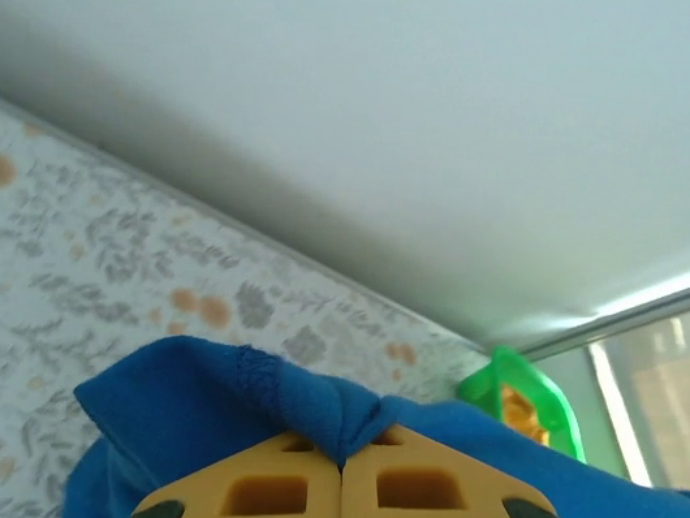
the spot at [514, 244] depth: 77 centimeters.
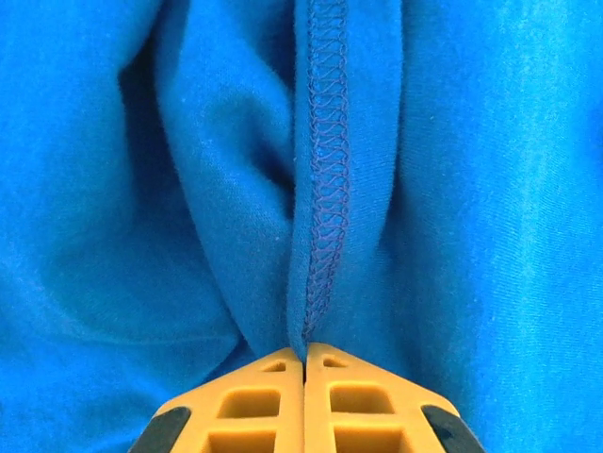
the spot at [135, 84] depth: 9 centimeters.
